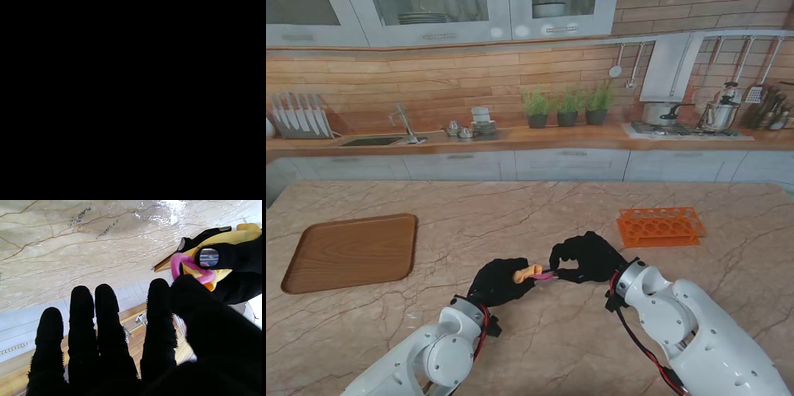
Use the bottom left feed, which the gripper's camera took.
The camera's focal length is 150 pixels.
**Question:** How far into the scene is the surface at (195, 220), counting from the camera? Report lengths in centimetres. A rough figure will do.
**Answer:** Approx. 32 centimetres

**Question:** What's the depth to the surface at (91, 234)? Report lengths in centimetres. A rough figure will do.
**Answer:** Approx. 21 centimetres

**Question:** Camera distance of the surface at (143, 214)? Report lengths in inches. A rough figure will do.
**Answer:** Approx. 9 inches

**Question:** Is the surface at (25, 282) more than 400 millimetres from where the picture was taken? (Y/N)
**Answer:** N

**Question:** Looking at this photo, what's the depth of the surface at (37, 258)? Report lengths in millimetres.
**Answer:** Approx. 203 millimetres

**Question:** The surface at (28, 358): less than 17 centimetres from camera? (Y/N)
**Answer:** N

